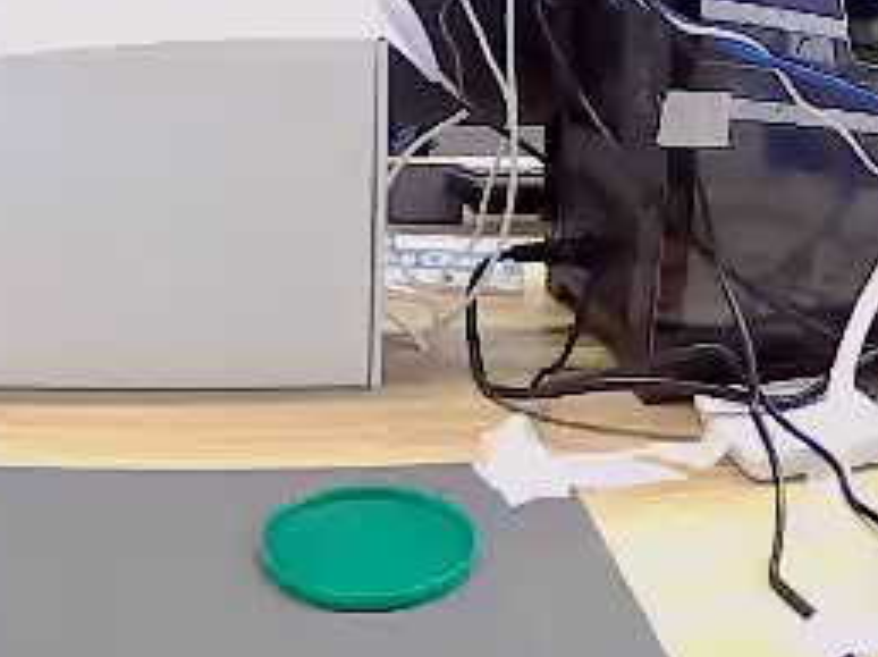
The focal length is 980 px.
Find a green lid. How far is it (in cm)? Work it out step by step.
Position in the image: (362, 542)
Endpoints: (263, 548), (474, 548)
Span in pixels = 474 - 263 = 211 px
Real span ~ 8.4 cm
Distance = focal length * real span / span in pixels = 980 * 8.4 / 211 = 39.0 cm
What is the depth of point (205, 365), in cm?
53.4
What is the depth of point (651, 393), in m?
0.534
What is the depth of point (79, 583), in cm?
35.0
